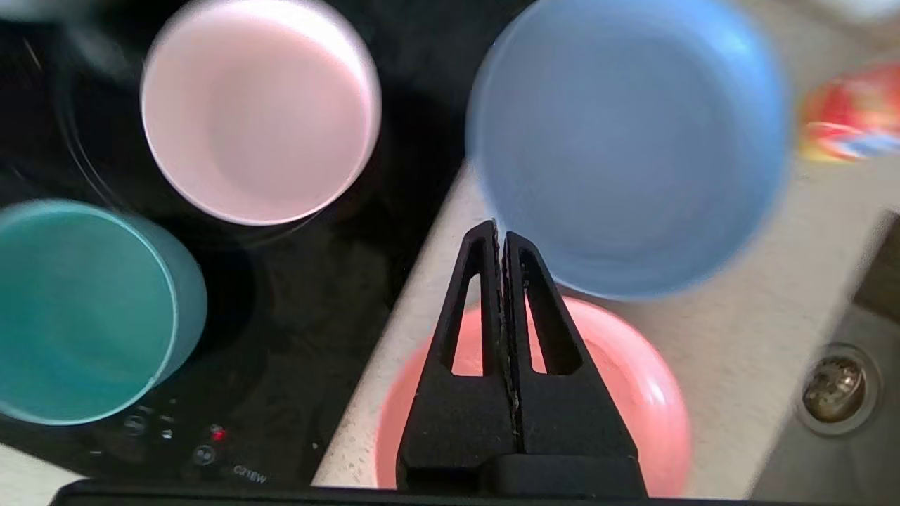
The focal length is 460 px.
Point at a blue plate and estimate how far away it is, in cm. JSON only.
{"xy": [625, 140], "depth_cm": 31.3}
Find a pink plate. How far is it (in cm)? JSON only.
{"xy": [647, 408], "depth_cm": 31.5}
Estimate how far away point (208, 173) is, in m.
0.273
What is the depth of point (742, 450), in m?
0.327
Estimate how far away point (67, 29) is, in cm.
28.1
